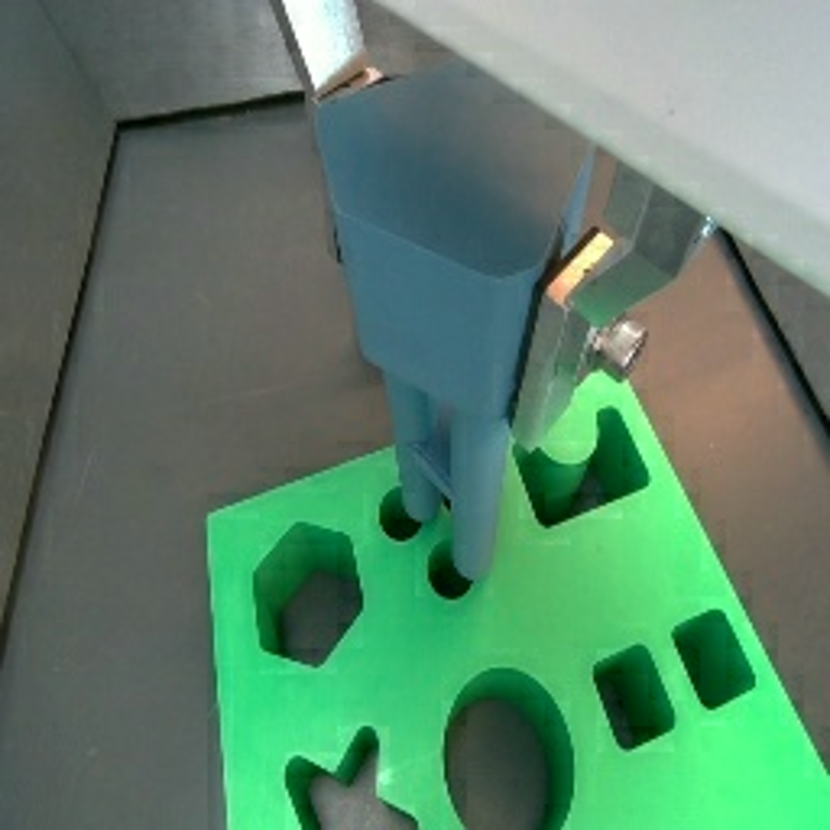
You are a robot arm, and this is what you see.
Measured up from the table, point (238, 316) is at 0.0 cm.
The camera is 27.6 cm above the table.
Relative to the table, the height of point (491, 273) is 19.5 cm.
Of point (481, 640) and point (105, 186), point (105, 186) is lower.
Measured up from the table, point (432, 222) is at 19.6 cm.
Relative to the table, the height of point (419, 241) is 19.6 cm.
